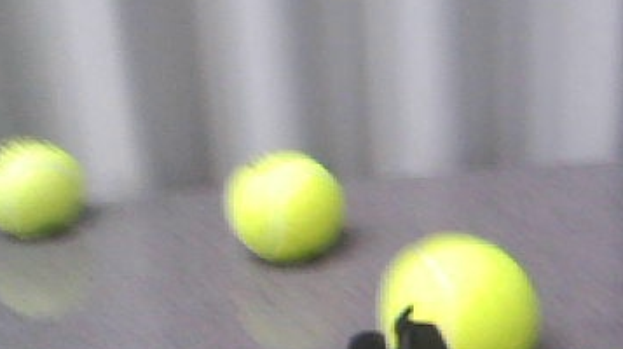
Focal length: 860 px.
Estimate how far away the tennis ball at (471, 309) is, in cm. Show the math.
Actual span ~ 7.2 cm
Edge pixels: (388, 268), (536, 342)
Span in the image = sqrt((536 - 388)**2 + (342 - 268)**2) = 165 px
Depth = focal length * actual span / span in the image = 860 * 7.2 / 165 = 37.5 cm
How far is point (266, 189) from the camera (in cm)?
49.9
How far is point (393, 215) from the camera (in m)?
0.589
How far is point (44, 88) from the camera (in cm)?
68.6
